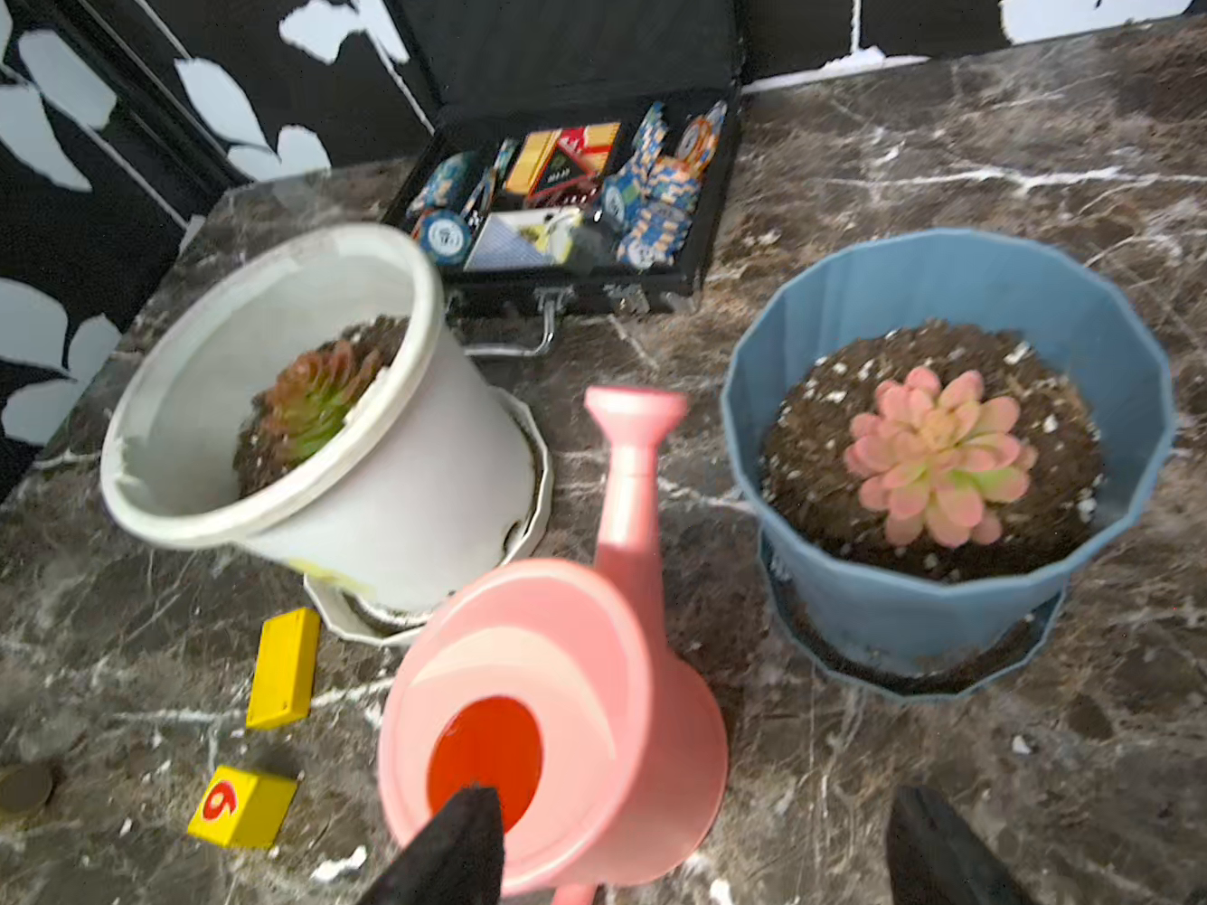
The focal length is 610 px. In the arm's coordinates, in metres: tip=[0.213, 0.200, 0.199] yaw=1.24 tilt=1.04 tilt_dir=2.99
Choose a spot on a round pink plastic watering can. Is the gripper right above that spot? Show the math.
Round pink plastic watering can: at (546, 702)
Spot straight below the gripper: (824, 843)
Gap right in the picture ≈ -0.069 m
Gap up in the picture ≈ 0.031 m
Picture right, in the arm's axes = (cos(yaw), sin(yaw)) = (cos(1.24), sin(1.24)) = (0.325, 0.946)
Picture up, in the arm's axes = (-sin(yaw), cos(yaw)) = (-0.946, 0.325)
Move = gap right × picture right + gap up × picture up = -0.069 × (0.325, 0.946) + 0.031 × (-0.946, 0.325) = (-0.052, -0.055) m
New position = tip + move = (0.213, 0.200) + (-0.052, -0.055) = (0.161, 0.145) m
Length of the move = √((-0.052)² + (-0.055)²) = 0.076 m
Lined up (within 0.02 m)? 0.076 ≥ 0.02, so no
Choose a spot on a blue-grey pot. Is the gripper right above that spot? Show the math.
Blue-grey pot: at (835, 303)
Spot straight below the gripper: (824, 843)
Gap right in the picture ≈ 0.036 m
Gap up in the picture ≈ 0.179 m
Picture right, in the arm's axes = (cos(yaw), sin(yaw)) = (cos(1.24), sin(1.24)) = (0.325, 0.946)
Picture up, in the arm's axes = (-sin(yaw), cos(yaw)) = (-0.946, 0.325)
Move = gap right × picture right + gap up × picture up = 0.036 × (0.325, 0.946) + 0.179 × (-0.946, 0.325) = (-0.158, 0.092) m
New position = tip + move = (0.213, 0.200) + (-0.158, 0.092) = (0.055, 0.292) m
Length of the move = √((-0.158)² + 0.092²) = 0.183 m
Lined up (within 0.02 m)? 0.183 ≥ 0.02, so no
